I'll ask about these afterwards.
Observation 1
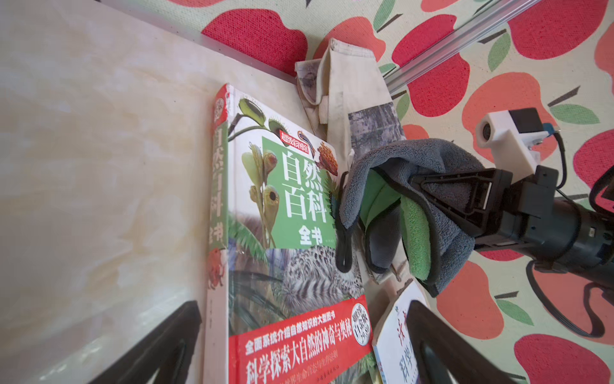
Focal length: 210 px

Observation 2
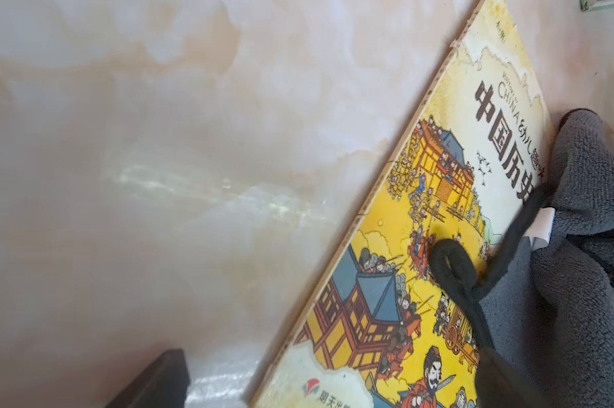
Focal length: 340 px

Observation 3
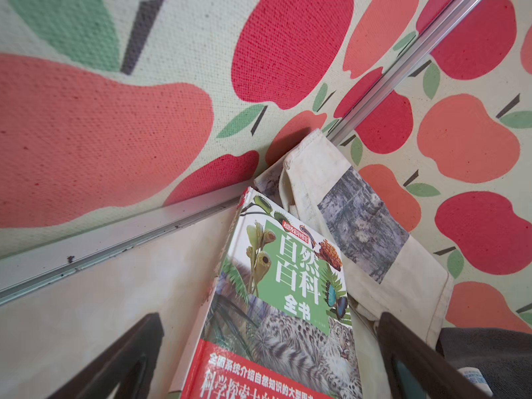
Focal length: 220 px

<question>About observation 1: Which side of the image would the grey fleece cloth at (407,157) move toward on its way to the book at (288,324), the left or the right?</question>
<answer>Left.</answer>
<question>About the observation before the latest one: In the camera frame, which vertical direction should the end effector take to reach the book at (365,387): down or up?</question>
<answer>Down.</answer>
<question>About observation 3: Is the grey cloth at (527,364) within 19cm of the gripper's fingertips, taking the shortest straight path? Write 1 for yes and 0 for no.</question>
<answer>0</answer>
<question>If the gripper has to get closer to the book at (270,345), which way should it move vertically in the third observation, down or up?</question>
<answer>Down.</answer>
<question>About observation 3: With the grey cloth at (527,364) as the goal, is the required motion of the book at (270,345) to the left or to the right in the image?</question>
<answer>Right.</answer>
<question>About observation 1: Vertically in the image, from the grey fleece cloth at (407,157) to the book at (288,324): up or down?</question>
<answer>Down.</answer>
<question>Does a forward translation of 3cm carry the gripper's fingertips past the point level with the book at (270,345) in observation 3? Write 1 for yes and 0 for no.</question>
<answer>0</answer>
